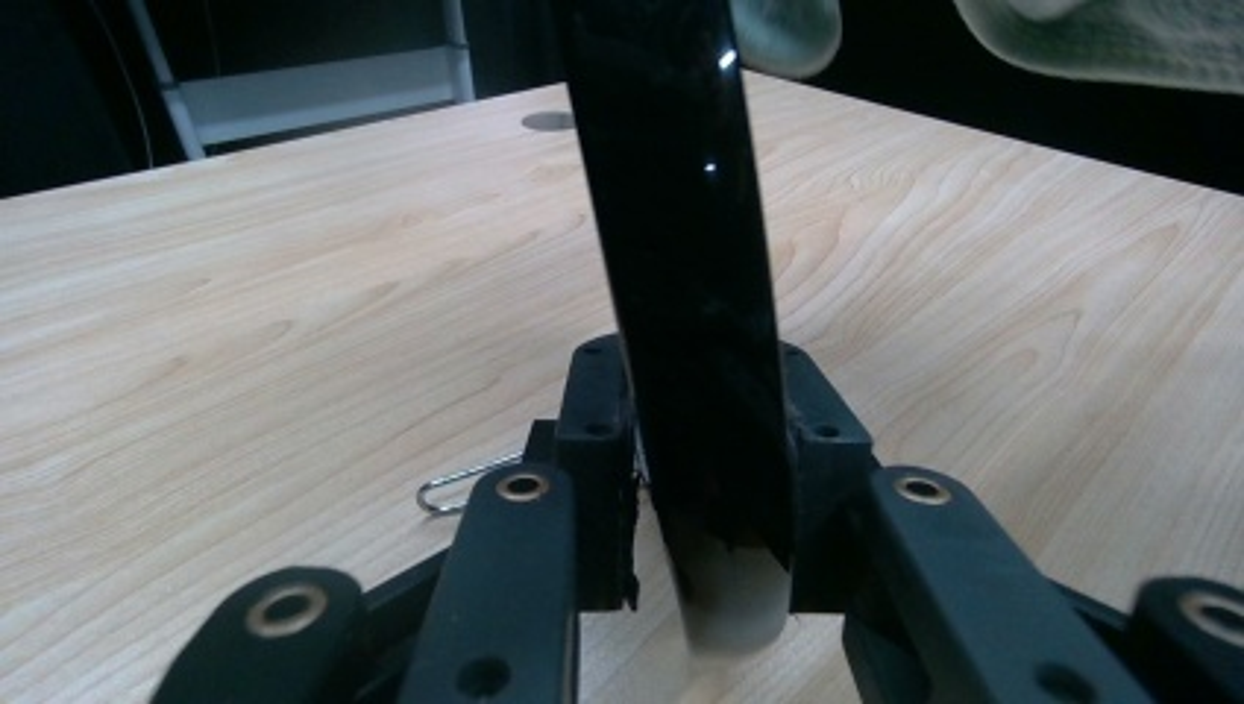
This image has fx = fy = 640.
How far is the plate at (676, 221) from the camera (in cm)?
6.6
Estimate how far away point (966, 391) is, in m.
0.250
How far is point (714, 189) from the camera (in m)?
0.061
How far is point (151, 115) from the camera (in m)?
1.533
